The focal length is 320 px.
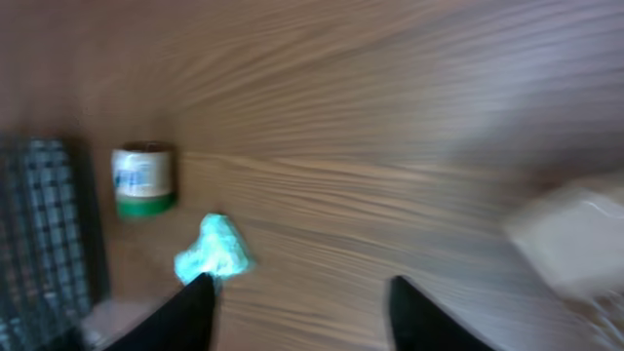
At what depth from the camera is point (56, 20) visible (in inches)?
22.34

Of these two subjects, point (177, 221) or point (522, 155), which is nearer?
point (522, 155)

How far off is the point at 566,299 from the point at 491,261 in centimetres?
4.8

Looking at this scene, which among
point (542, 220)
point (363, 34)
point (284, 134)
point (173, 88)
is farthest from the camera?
point (173, 88)

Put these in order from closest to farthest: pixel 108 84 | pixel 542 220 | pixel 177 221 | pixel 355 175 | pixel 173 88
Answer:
pixel 542 220 → pixel 355 175 → pixel 173 88 → pixel 177 221 → pixel 108 84

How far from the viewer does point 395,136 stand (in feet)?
0.84

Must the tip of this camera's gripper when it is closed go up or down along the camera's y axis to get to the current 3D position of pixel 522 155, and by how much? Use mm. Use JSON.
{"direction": "up", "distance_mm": 47}

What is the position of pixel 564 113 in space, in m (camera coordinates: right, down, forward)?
(0.158, -0.038, 0.195)

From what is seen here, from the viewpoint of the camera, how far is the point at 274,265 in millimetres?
358

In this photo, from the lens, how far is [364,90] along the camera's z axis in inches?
10.42

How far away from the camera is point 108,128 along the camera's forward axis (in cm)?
52.3

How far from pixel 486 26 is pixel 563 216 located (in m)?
0.14

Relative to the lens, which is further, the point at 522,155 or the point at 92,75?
the point at 92,75

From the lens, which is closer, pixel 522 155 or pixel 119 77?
pixel 522 155

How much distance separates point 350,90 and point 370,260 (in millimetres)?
154

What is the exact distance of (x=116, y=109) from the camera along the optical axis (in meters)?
0.50

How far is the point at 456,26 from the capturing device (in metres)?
0.22

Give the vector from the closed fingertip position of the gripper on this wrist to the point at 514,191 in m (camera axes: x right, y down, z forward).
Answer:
(0.142, -0.023, 0.122)

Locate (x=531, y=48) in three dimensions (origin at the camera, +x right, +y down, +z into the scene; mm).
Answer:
(141, -80, 198)

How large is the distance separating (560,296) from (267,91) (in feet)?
0.96

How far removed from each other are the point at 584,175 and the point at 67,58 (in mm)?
743

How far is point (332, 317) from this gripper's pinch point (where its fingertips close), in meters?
0.26

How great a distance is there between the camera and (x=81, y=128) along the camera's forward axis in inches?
22.93

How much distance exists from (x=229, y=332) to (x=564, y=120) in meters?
0.43

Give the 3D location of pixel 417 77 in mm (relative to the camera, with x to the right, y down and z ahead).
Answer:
(82, -73, 239)

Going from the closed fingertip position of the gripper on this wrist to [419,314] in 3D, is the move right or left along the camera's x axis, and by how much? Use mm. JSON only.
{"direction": "right", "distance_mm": 25}

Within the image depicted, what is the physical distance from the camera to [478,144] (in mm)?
224
